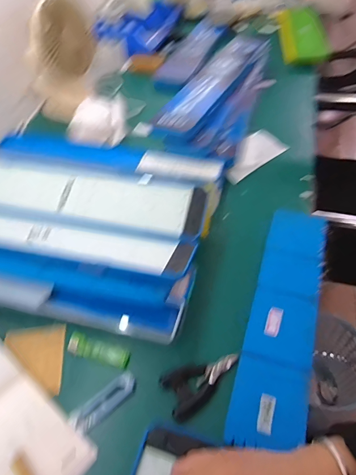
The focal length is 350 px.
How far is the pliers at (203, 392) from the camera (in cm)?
40.8
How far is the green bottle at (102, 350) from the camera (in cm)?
43.3
